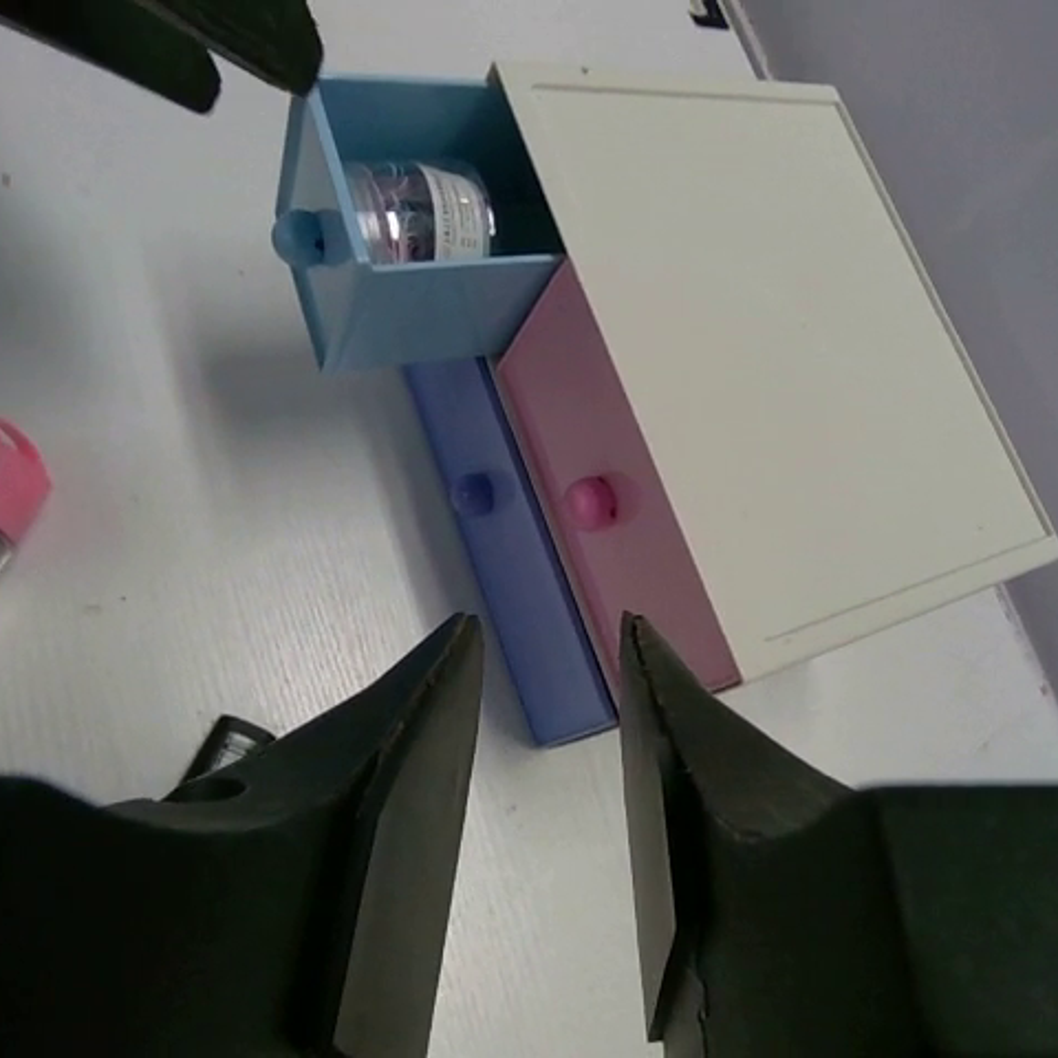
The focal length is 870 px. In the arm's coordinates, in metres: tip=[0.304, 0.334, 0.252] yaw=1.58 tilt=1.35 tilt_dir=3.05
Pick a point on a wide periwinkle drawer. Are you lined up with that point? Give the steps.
Wide periwinkle drawer: pixel (567, 704)
Where the gripper would land if it went straight down: (320, 807)
Offset right in the image: about 0.084 m
Offset up in the image: about 0.040 m
Image right, in the arm's axes = (cos(yaw), sin(yaw)) = (cos(1.58), sin(1.58)) = (-0.009, 1.000)
Image up, in the arm's axes = (-sin(yaw), cos(yaw)) = (-1.000, -0.009)
Move = offset right * image right + offset up * image up = 0.084 * (-0.009, 1.000) + 0.040 * (-1.000, -0.009) = (-0.041, 0.084) m
New position = tip + move = (0.304, 0.334) + (-0.041, 0.084) = (0.263, 0.418) m
Distance to move = sqrt((-0.041)^2 + 0.084^2) = 0.093 m
Lined up (within 0.02 m)? 0.093 >= 0.02, so no
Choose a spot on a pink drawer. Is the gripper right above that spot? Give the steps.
Pink drawer: pixel (620, 541)
Where the gripper would land if it went straight down: (320, 807)
Offset right in the image: about 0.072 m
Offset up in the image: about 0.080 m
Image right, in the arm's axes = (cos(yaw), sin(yaw)) = (cos(1.58), sin(1.58)) = (-0.009, 1.000)
Image up, in the arm's axes = (-sin(yaw), cos(yaw)) = (-1.000, -0.009)
Move = offset right * image right + offset up * image up = 0.072 * (-0.009, 1.000) + 0.080 * (-1.000, -0.009) = (-0.081, 0.071) m
New position = tip + move = (0.304, 0.334) + (-0.081, 0.071) = (0.223, 0.405) m
Distance to move = sqrt((-0.081)^2 + 0.071^2) = 0.108 m
Lined up (within 0.02 m)? 0.108 >= 0.02, so no
